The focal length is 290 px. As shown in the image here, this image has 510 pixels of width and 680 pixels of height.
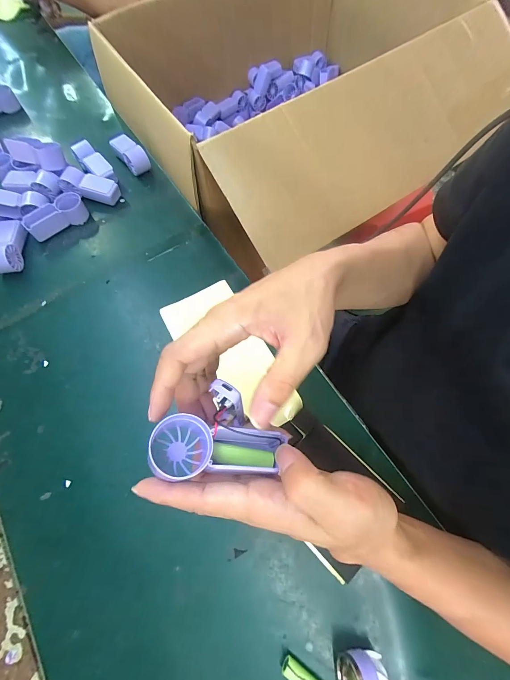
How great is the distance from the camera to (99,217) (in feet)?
1.67

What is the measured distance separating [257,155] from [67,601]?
60.0 centimetres

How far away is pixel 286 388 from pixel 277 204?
38.8 centimetres

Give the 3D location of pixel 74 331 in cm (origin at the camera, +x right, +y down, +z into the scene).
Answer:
(-25.5, -1.2, 41.6)

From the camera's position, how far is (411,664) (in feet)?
0.94

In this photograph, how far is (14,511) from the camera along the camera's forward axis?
326mm

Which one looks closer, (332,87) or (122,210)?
(332,87)

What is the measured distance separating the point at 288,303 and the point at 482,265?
18.1 cm

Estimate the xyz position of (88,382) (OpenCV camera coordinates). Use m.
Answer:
(-0.220, 0.056, 0.389)

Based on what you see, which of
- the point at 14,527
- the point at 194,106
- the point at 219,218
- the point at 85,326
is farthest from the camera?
the point at 194,106

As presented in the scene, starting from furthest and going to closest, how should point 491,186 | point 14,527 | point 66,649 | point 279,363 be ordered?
point 14,527 → point 66,649 → point 491,186 → point 279,363

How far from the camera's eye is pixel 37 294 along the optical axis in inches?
17.40

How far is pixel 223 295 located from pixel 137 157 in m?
0.32

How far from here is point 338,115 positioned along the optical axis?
17.98 inches

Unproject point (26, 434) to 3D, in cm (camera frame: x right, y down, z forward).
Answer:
(-27.7, 11.5, 35.8)

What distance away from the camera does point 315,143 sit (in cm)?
47.0

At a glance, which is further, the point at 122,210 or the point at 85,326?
the point at 122,210

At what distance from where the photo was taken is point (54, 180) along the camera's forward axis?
0.50 meters

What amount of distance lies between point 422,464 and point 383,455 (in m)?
0.06

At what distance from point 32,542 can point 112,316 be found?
275 millimetres

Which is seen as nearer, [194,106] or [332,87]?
[332,87]

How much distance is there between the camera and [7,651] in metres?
0.28

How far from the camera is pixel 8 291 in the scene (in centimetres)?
44.3
